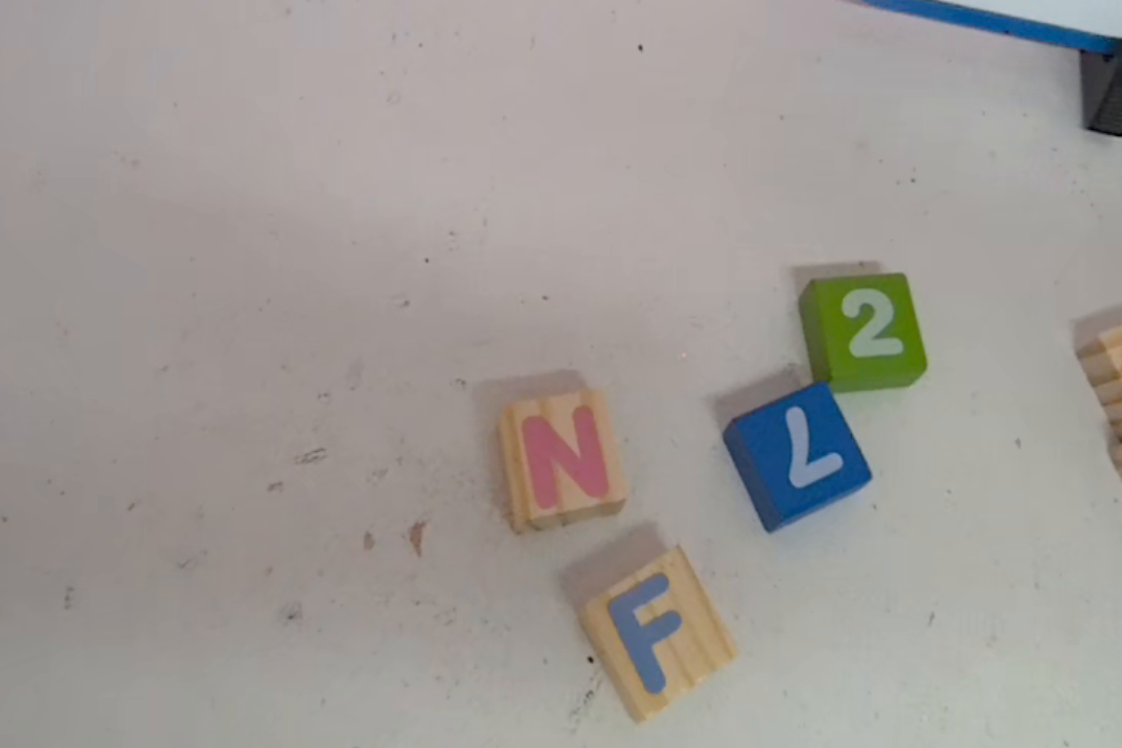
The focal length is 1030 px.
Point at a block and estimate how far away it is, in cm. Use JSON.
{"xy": [857, 313], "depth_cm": 29.6}
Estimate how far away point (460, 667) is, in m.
0.257
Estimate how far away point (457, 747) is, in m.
0.250
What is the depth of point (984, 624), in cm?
28.1
